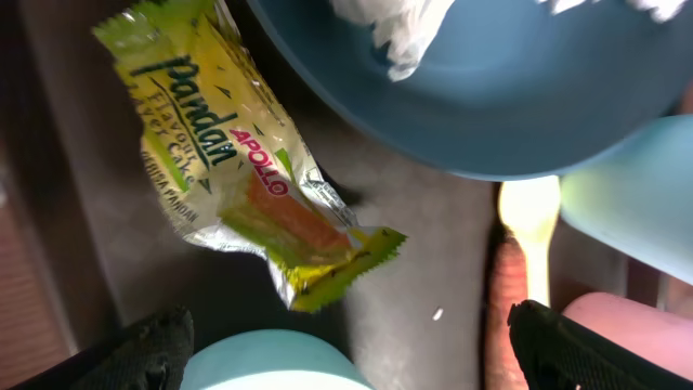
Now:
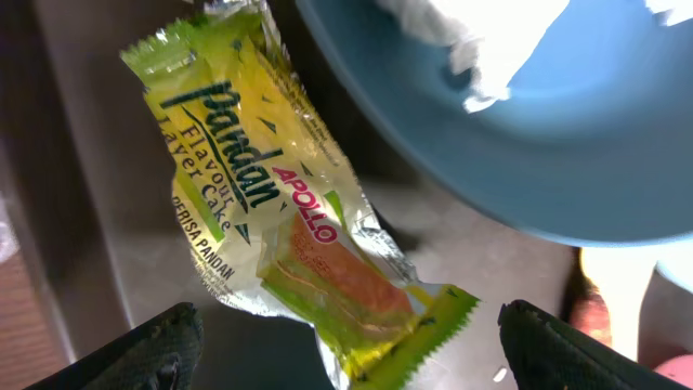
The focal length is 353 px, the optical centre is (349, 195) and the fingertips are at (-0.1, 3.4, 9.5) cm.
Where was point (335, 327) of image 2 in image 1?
[284, 253]
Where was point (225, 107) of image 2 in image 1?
[186, 77]
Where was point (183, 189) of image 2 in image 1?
[151, 145]
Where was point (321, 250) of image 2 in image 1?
[274, 201]
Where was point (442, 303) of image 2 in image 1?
[376, 241]
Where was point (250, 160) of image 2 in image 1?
[210, 124]
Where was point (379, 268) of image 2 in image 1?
[324, 215]
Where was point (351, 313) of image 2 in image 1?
[299, 248]
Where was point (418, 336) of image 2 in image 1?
[355, 264]
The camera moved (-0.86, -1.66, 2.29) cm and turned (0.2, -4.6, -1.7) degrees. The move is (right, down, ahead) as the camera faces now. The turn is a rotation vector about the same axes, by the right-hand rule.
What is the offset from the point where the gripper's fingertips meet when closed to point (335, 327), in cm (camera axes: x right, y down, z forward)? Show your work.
Match in image 1: (284, 253)
Lens distortion: small
Without the rotation = (284, 253) rotated by (-0.2, 4.6, 1.7) degrees = (311, 252)
Disparity in y = 252 - 327 = -75 px
Pixels from centre = 252 - 195 = 57 px
Depth = (focal length × move down - pixels from centre × move ahead) / disparity = (353 × (-1.66) - 57 × 2.29) / (-75) = (-585.98 - 130.53) / (-75) = -716.51 / (-75) = 9.6 cm
Right of the camera = (x - centre x) × depth / focal length = (335 - 349) × 9.6 / 353 = -0.4 cm
Down from the camera = (y - centre y) × depth / focal length = (327 - 195) × 9.6 / 353 = 3.6 cm
Offset = (right, down, depth) - fingertips = (-0.4, 3.6, 9.6) - (-0.1, 3.4, 9.5) = (-0.3, 0.2, 0.1) cm
Would the fingertips close on that exact spot? yes
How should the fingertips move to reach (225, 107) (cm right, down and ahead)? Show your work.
Match in image 1: (186, 77)
Lens distortion: small
Without the rotation = (186, 77) rotated by (-0.2, 4.6, 1.7) degrees = (223, 78)
Disparity in y = 78 - 107 = -29 px
Pixels from centre = 78 - 195 = -117 px
Depth = (focal length × move down - pixels from centre × move ahead) / disparity = (353 × (-1.66) - (-117) × 2.29) / (-29) = (-585.98 - (-267.93)) / (-29) = -318.05 / (-29) = 11.0 cm
Right of the camera = (x - centre x) × depth / focal length = (225 - 349) × 11.0 / 353 = -3.9 cm
Down from the camera = (y - centre y) × depth / focal length = (107 - 195) × 11.0 / 353 = -2.7 cm
Offset = (right, down, depth) - fingertips = (-3.9, -2.7, 11.0) - (-0.1, 3.4, 9.5) = (-3.8, -6.1, 1.5) cm
Would the fingertips close on that exact spot? no
